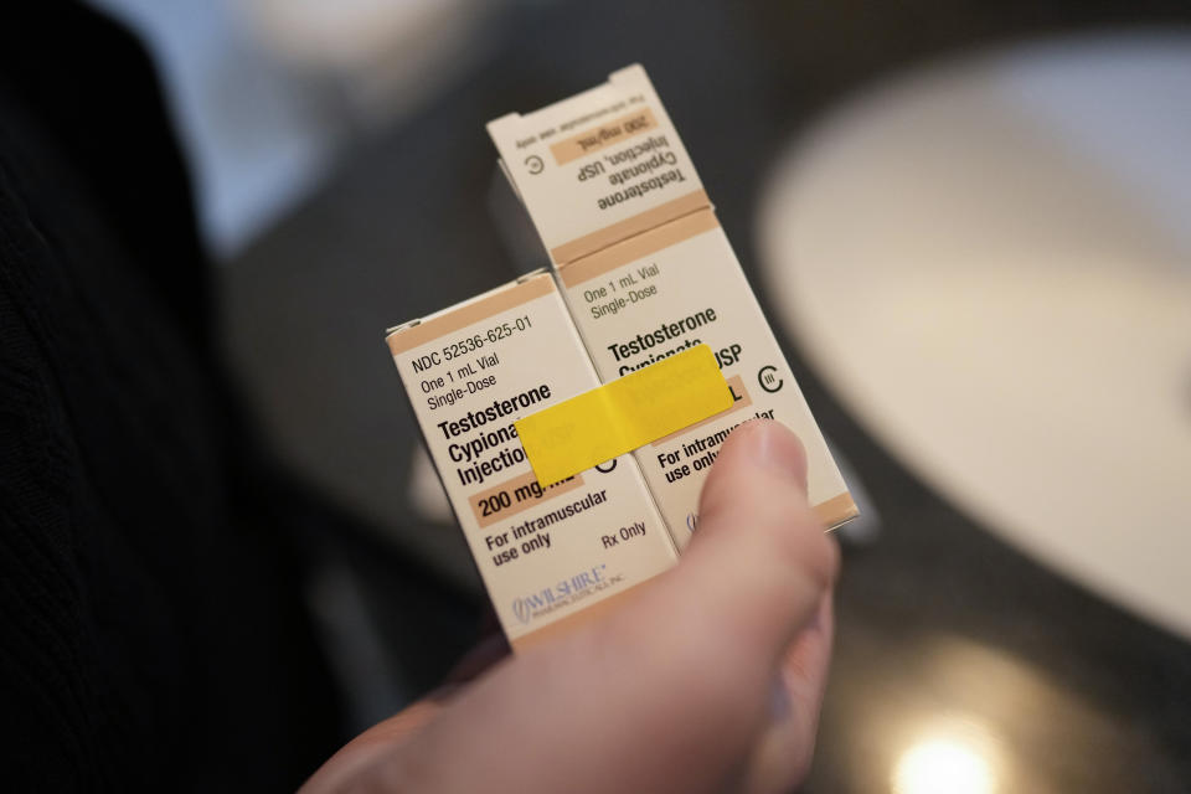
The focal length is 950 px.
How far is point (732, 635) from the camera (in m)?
0.126
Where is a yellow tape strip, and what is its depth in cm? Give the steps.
Pixel: (623, 414)
Edge pixels: (526, 454), (722, 375)
Apparent span = sqrt((722 - 526)^2 + (454 - 375)^2) = 211 px
Actual span: about 3.3 cm
Distance from the camera = focal length * actual span / apparent span = 950 * 3.3 / 211 = 14.9 cm
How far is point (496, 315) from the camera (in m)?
0.149
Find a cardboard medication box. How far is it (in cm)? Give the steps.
Pixel: (655, 278)
Edge pixels: (558, 103), (830, 527)
Apparent span = sqrt((830 - 558)^2 + (527 - 103)^2) = 504 px
Actual span: about 8.1 cm
Distance from the camera = focal length * actual span / apparent span = 950 * 8.1 / 504 = 15.3 cm
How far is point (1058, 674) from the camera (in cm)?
17.9
